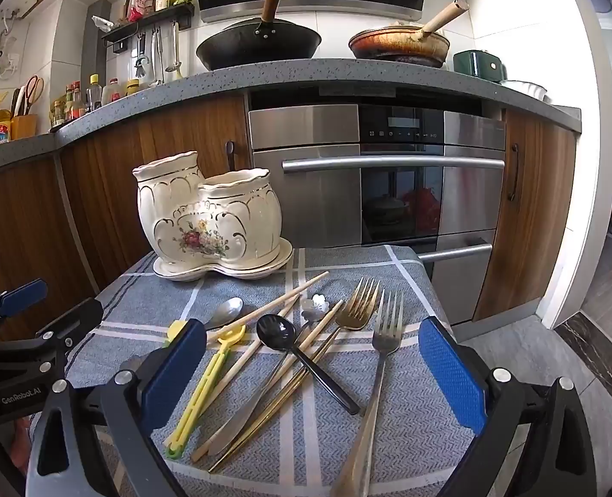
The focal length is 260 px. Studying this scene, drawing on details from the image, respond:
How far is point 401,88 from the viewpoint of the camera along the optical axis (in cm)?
51.3

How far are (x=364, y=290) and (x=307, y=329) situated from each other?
7.3 cm

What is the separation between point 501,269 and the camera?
63.5 cm

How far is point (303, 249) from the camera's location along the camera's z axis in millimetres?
365

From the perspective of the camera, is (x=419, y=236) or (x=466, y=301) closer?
(x=419, y=236)

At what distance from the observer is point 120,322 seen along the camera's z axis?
238mm

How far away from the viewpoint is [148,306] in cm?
26.6

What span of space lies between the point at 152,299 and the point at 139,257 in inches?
11.88

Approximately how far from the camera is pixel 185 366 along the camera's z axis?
85 mm

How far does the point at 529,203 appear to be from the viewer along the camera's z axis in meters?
0.549

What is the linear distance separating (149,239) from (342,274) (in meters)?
0.234

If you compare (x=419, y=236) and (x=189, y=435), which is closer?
(x=189, y=435)

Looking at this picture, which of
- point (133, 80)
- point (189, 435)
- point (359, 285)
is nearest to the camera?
point (189, 435)

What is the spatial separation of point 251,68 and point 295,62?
0.075 metres

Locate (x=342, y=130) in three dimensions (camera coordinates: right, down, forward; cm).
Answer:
(6.6, -21.7, 45.0)

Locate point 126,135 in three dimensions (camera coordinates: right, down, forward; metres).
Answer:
(-0.357, -0.225, 0.399)

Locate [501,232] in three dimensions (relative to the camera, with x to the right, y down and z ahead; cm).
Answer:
(53.6, -4.3, 57.7)

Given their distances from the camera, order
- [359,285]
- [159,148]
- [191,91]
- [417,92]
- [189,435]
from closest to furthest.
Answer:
[189,435], [359,285], [191,91], [159,148], [417,92]

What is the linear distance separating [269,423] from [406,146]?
1.668 feet

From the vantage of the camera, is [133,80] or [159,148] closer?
[159,148]

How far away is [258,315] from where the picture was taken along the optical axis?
0.236m

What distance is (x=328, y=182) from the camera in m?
0.490

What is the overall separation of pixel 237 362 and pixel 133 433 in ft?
0.506
